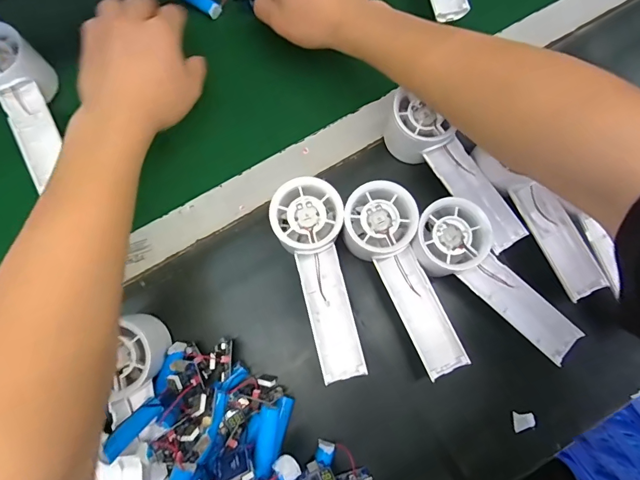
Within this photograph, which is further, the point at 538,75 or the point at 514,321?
the point at 514,321

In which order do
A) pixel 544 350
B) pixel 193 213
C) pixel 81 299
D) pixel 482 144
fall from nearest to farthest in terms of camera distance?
pixel 81 299 < pixel 482 144 < pixel 544 350 < pixel 193 213

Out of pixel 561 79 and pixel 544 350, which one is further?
pixel 544 350

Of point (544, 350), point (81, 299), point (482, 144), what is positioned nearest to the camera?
point (81, 299)

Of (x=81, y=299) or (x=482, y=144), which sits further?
(x=482, y=144)

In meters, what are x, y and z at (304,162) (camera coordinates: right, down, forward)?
(-0.015, -0.072, 0.377)

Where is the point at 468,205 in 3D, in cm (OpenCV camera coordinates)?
(11.6, -2.7, 31.7)

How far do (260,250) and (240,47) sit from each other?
8.90 inches

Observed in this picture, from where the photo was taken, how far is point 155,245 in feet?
1.183

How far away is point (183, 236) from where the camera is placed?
0.364 meters

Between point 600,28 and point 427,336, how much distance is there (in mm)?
359

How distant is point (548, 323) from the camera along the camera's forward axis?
32.9cm

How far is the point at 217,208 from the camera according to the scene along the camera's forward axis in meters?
0.370

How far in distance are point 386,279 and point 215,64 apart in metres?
0.293

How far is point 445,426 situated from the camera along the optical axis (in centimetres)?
33.9

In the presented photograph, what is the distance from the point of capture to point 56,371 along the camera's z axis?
0.649 feet

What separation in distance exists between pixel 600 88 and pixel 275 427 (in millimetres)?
305

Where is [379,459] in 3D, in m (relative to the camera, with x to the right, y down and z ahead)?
(0.049, 0.183, 0.338)

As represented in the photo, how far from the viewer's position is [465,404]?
13.52 inches

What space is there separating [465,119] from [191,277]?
0.255 meters

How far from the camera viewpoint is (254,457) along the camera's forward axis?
0.287m

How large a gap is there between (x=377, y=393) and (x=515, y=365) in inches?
4.68

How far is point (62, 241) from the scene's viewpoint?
0.225 m
